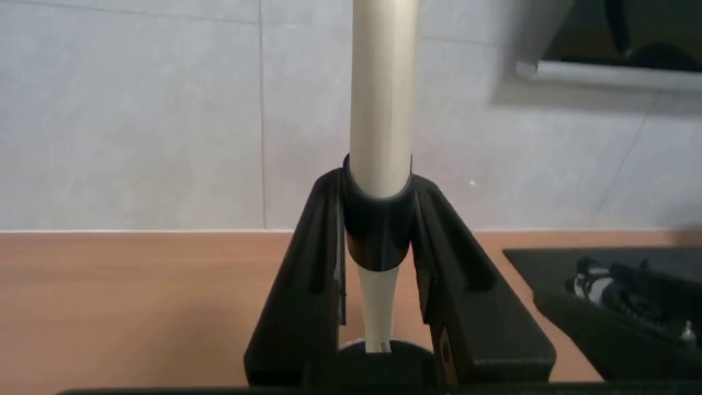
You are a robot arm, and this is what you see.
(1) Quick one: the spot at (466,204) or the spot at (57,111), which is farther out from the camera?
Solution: The spot at (466,204).
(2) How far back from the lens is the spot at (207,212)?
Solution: Approximately 75.8 centimeters.
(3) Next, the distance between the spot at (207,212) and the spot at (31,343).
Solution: Approximately 36.2 centimeters.
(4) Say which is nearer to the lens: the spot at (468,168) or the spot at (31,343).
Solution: The spot at (31,343).
